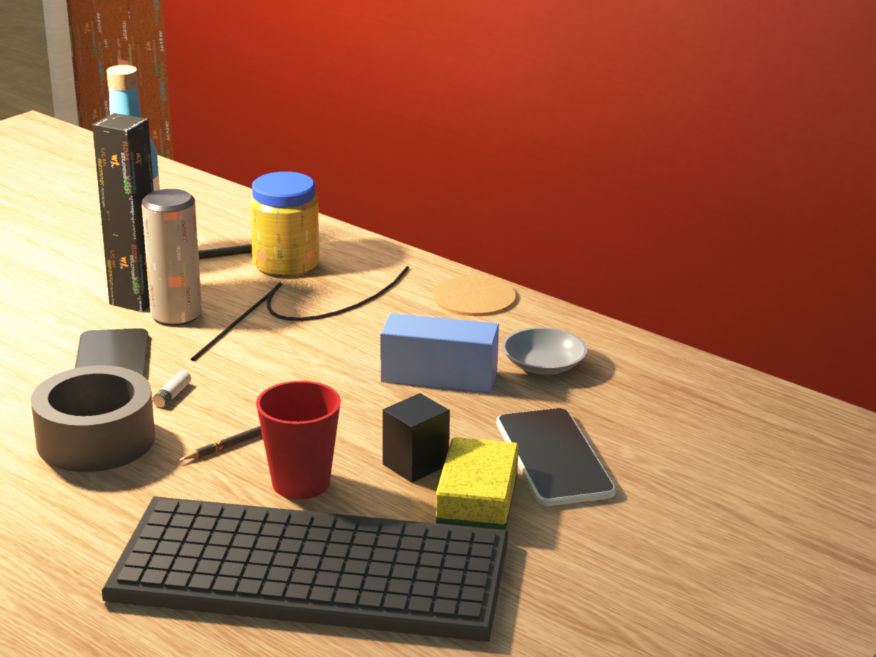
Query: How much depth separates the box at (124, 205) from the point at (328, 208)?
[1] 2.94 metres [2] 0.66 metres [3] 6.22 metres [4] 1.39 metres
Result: [2] 0.66 metres
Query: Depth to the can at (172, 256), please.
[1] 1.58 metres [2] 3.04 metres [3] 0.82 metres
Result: [1] 1.58 metres
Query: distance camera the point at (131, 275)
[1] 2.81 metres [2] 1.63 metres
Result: [2] 1.63 metres
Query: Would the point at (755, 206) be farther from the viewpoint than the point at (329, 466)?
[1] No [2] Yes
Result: [2] Yes
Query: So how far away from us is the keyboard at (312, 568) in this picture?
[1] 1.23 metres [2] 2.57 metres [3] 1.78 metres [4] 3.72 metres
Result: [1] 1.23 metres
